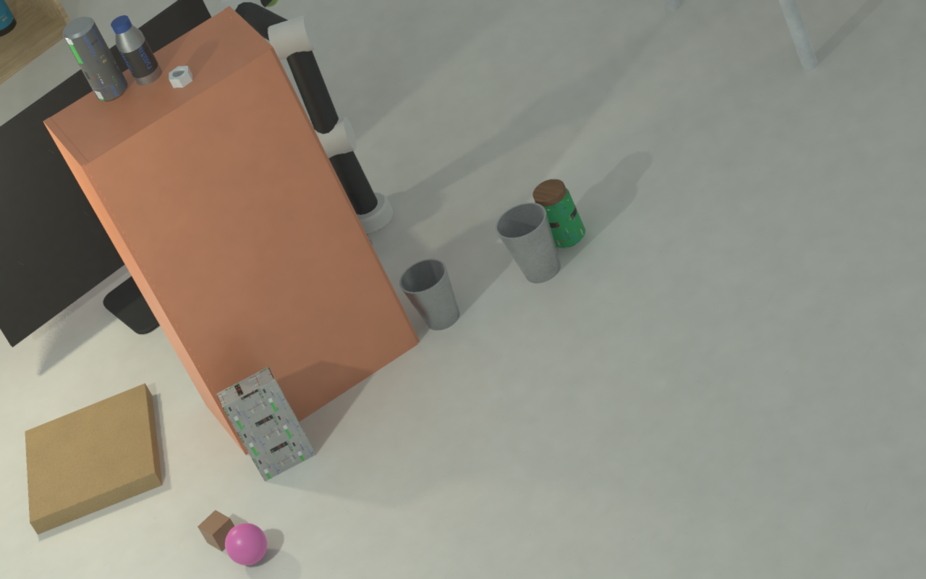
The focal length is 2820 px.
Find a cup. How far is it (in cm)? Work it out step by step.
Pixel: (431, 293)
Opposite edges: (416, 263), (448, 327)
Size in the image = √((448 - 416)² + (327 - 263)²) = 72 px
True size ≈ 12.1 cm
Distance from the camera = focal length · true size / size in the image = 2820 · 12.1 / 72 = 473.9 cm
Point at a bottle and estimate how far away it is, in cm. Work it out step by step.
Pixel: (135, 51)
Opposite edges: (117, 17), (152, 82)
Size in the image = √((152 - 117)² + (82 - 17)²) = 74 px
True size ≈ 11.8 cm
Distance from the camera = focal length · true size / size in the image = 2820 · 11.8 / 74 = 449.7 cm
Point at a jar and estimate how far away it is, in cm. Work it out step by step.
Pixel: (560, 212)
Opposite edges: (544, 181), (574, 245)
Size in the image = √((574 - 544)² + (245 - 181)²) = 71 px
True size ≈ 12.2 cm
Distance from the camera = focal length · true size / size in the image = 2820 · 12.2 / 71 = 484.6 cm
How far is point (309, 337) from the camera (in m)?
4.629
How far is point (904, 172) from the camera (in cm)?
461.8
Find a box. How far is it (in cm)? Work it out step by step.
Pixel: (92, 459)
Opposite edges: (27, 484), (155, 433)
Size in the image = √((155 - 27)² + (484 - 433)²) = 138 px
True size ≈ 23.6 cm
Distance from the camera = focal length · true size / size in the image = 2820 · 23.6 / 138 = 482.3 cm
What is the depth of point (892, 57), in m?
4.859
